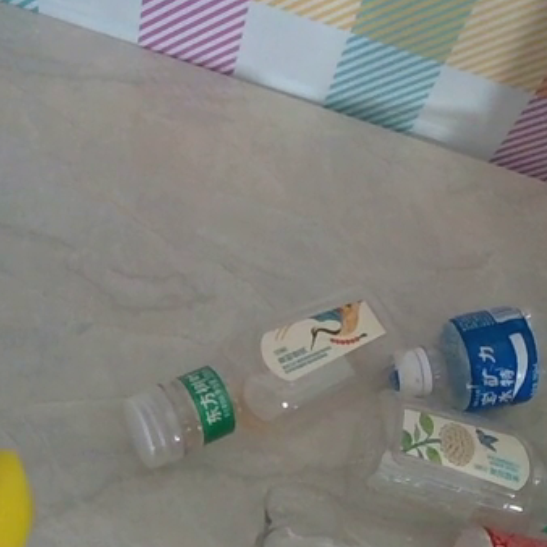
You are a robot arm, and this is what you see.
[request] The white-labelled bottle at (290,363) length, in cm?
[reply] 15.6 centimeters
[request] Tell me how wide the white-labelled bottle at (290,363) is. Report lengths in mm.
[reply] 53 millimeters
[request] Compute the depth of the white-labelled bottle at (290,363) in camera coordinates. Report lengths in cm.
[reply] 35.1 centimeters
